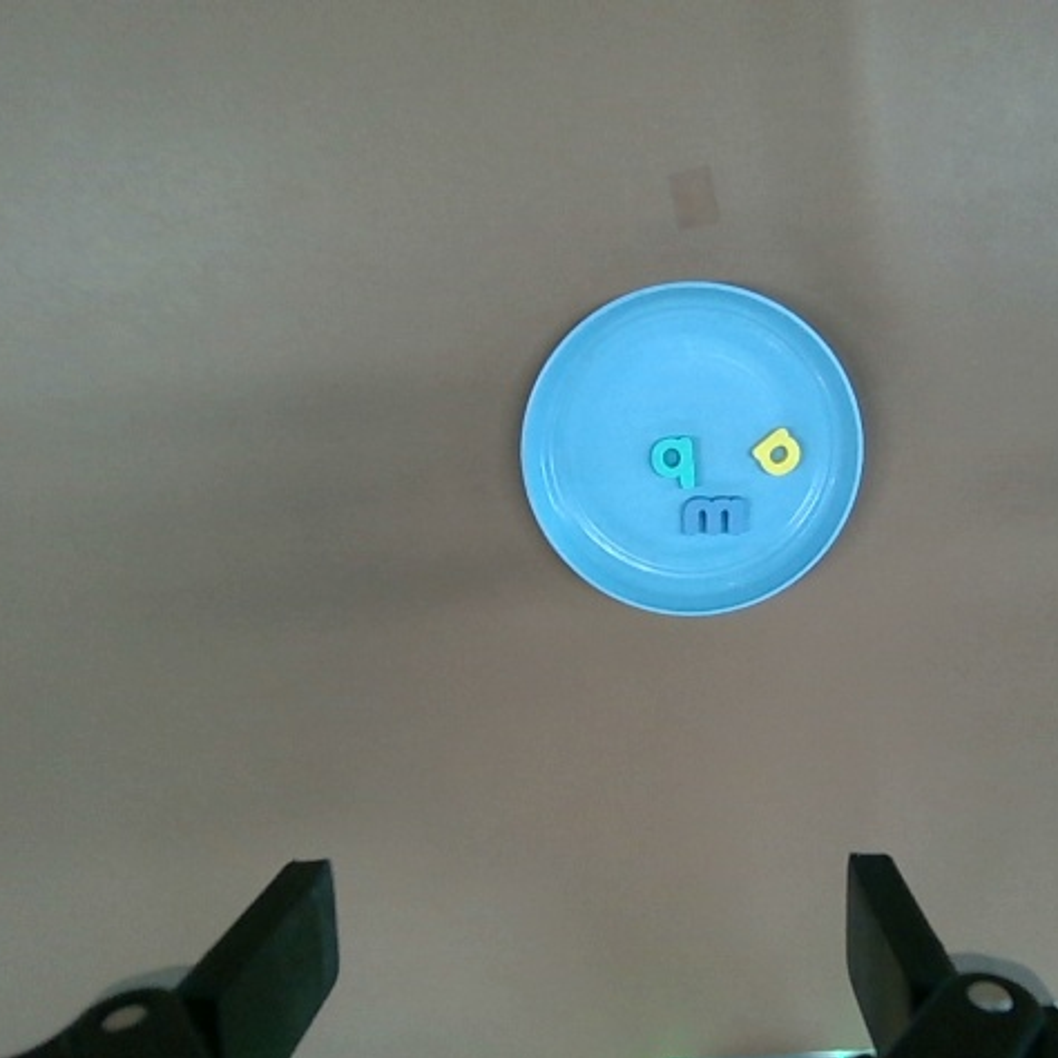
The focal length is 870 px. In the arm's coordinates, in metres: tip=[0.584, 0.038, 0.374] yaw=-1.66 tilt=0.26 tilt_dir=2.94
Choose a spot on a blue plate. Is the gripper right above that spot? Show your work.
Blue plate: pixel (695, 418)
Spot straight below the gripper: (649, 436)
Error right in the image ≈ 0.027 m
Error up in the image ≈ 0.009 m
Image right, in the arm's axes = (cos(yaw), sin(yaw)) = (cos(-1.66), sin(-1.66)) = (-0.089, -0.996)
Image up, in the arm's axes = (-sin(yaw), cos(yaw)) = (0.996, -0.089)
Move = error right × image right + error up × image up = 0.027 × (-0.089, -0.996) + 0.009 × (0.996, -0.089) = (0.007, -0.028) m
Target = tip + move = (0.584, 0.038) + (0.007, -0.028) = (0.591, 0.010) m
Distance to move = √(0.007² + (-0.028)²) = 0.029 m
Lined up (within 0.02 m)? 0.029 ≥ 0.02, so no
